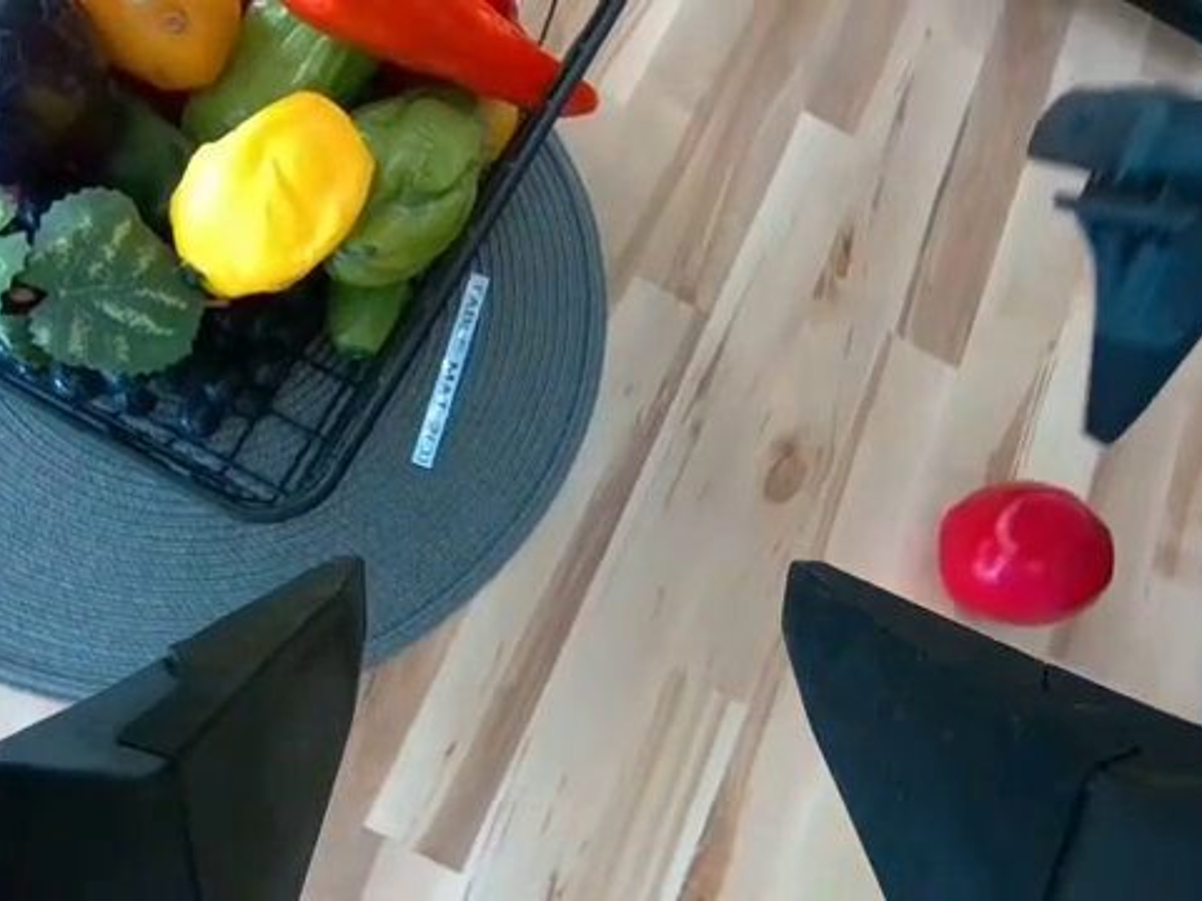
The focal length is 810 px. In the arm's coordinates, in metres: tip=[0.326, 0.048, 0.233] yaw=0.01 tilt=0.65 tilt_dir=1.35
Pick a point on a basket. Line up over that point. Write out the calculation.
Basket: at (259, 446)
Where the gripper would land: (446, 661)
Error right in the picture ~ -0.082 m
Error up in the picture ~ 0.088 m
Picture right, in the arm's axes = (cos(yaw), sin(yaw)) = (cos(0.01), sin(0.01)) = (1.000, 0.010)
Picture up, in the arm's axes = (-sin(yaw), cos(yaw)) = (-0.010, 1.000)
Move = error right * picture right + error up * picture up = -0.082 * (1.000, 0.010) + 0.088 * (-0.010, 1.000) = (-0.083, 0.087) m
Goal = tip + move = (0.326, 0.048) + (-0.083, 0.087) = (0.243, 0.135) m
Distance to move = sqrt((-0.083)**2 + 0.087**2) = 0.120 m
Lined up before moving (within 0.02 m)? 0.120 >= 0.02, so no
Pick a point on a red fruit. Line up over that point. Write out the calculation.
Red fruit: at (1022, 541)
Where the gripper would land: (446, 661)
Error right in the picture ~ 0.243 m
Error up in the picture ~ 0.048 m
Picture right, in the arm's axes = (cos(yaw), sin(yaw)) = (cos(0.01), sin(0.01)) = (1.000, 0.010)
Picture up, in the arm's axes = (-sin(yaw), cos(yaw)) = (-0.010, 1.000)
Move = error right * picture right + error up * picture up = 0.243 * (1.000, 0.010) + 0.048 * (-0.010, 1.000) = (0.243, 0.050) m
Goal = tip + move = (0.326, 0.048) + (0.243, 0.050) = (0.569, 0.098) m
Distance to move = sqrt(0.243**2 + 0.050**2) = 0.248 m
Lined up before moving (within 0.02 m)? 0.248 >= 0.02, so no
